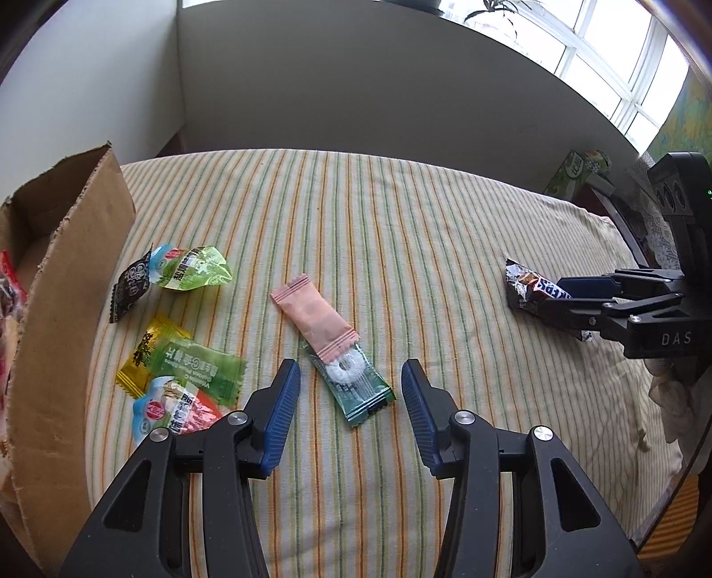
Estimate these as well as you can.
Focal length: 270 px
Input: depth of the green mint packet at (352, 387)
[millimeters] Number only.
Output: 119
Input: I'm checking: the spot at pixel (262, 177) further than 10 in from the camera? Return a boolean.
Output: False
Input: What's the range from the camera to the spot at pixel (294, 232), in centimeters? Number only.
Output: 16.6
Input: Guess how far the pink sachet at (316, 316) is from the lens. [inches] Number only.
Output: 5.3
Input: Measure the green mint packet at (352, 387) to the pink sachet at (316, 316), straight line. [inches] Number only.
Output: 1.5
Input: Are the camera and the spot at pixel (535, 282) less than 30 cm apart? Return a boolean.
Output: True
